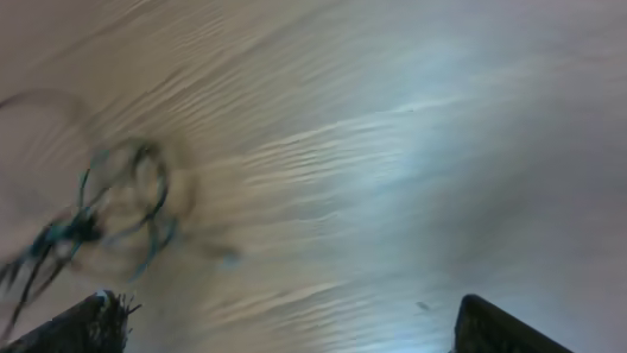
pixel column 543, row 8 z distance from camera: 13.2 in
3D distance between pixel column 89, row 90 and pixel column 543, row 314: 22.8 in
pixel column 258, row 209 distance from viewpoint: 17.2 in
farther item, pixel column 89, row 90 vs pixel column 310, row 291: pixel column 89, row 90
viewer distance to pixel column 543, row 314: 14.0 in
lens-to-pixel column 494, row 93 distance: 13.9 in
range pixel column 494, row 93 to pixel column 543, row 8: 3.1 in
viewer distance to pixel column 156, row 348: 19.6 in
